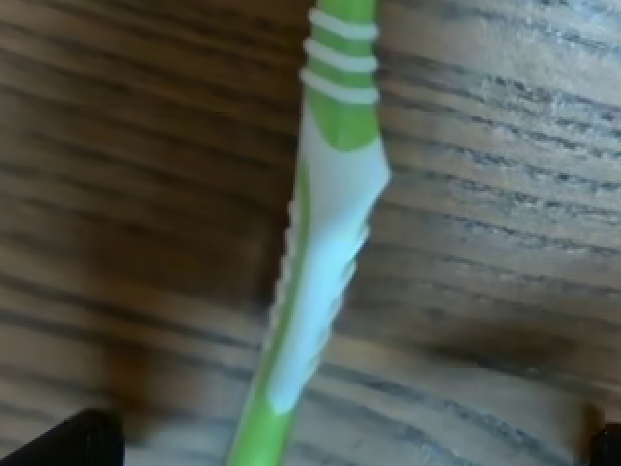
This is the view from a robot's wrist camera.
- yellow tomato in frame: No.
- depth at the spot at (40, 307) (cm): 9.8
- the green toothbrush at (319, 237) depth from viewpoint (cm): 8.2
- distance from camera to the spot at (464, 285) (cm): 9.1
